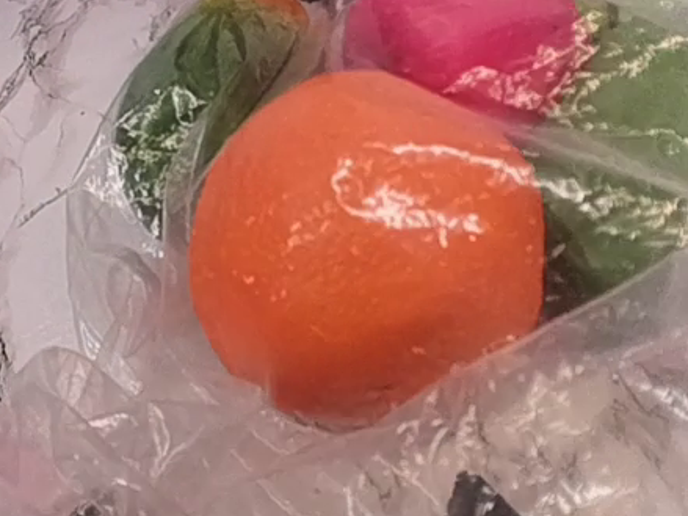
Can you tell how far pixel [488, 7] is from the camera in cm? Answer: Roughly 13.6 centimetres.
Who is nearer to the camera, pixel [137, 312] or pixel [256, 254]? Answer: Pixel [256, 254] is closest.
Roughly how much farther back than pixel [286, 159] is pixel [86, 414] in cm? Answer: Looks like 3.4 centimetres.
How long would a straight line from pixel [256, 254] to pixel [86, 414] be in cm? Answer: Approximately 8.0 centimetres.
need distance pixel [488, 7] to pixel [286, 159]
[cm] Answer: About 8.1 centimetres, straight-line.
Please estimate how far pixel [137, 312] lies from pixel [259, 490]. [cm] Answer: The distance is about 6.6 centimetres.
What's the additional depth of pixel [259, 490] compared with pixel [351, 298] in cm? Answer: About 2.6 centimetres further away.
